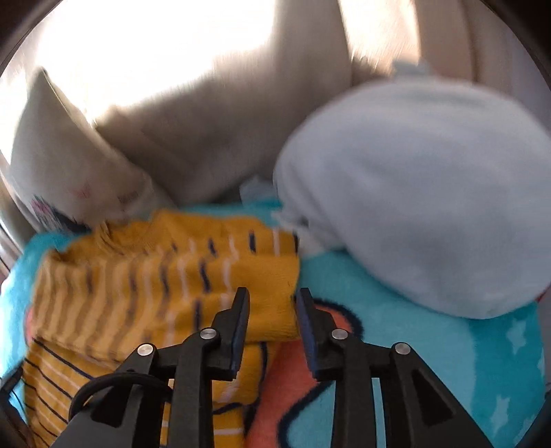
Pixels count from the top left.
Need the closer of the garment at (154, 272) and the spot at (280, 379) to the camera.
The spot at (280, 379).
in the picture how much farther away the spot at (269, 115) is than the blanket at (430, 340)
12.6 cm.
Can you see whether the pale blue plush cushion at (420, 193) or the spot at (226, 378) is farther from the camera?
The pale blue plush cushion at (420, 193).
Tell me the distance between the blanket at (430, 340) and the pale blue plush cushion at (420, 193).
12.0 cm.
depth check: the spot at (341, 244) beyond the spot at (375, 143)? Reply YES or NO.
YES.
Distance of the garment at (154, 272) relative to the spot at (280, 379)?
13.3 cm.
